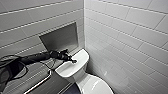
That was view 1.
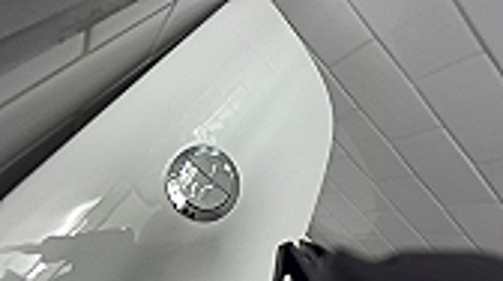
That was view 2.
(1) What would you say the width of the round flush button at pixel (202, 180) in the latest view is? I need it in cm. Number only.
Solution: 5.9
